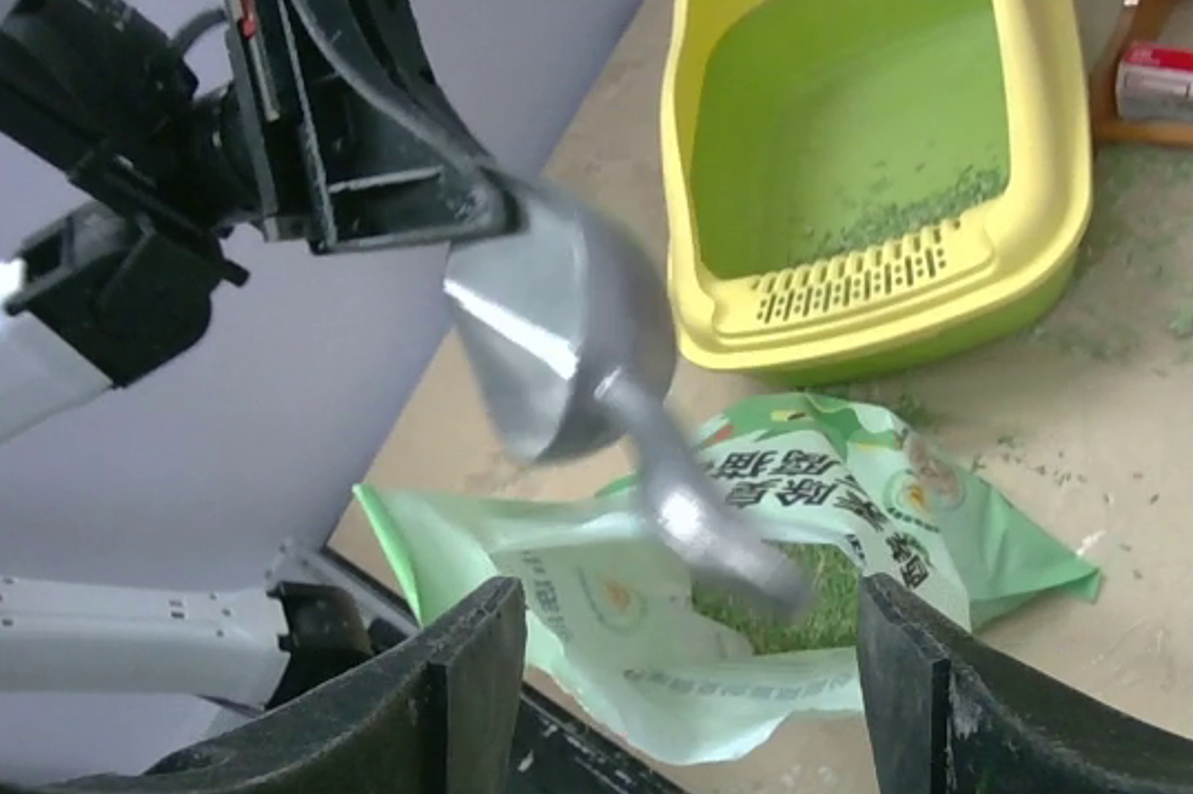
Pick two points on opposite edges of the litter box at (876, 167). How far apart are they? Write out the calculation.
Actual size ~ 27.2 cm
Endpoints: (664, 167), (1089, 167)
Size in pixels = 1089 - 664 = 425 px
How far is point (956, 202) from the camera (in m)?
0.612
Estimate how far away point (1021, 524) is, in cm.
48.2
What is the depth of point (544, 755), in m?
0.619
